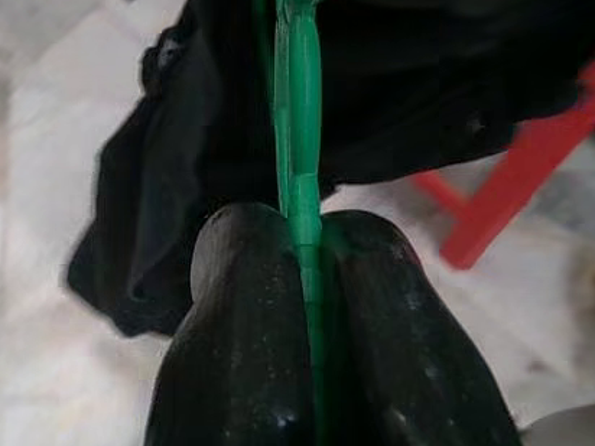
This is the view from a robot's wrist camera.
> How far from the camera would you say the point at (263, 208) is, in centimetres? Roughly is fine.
about 9 centimetres
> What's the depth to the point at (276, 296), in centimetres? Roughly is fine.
about 7 centimetres
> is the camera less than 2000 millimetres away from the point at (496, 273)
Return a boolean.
true
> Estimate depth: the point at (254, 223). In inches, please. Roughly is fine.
about 3 inches
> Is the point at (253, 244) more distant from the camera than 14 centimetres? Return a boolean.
false
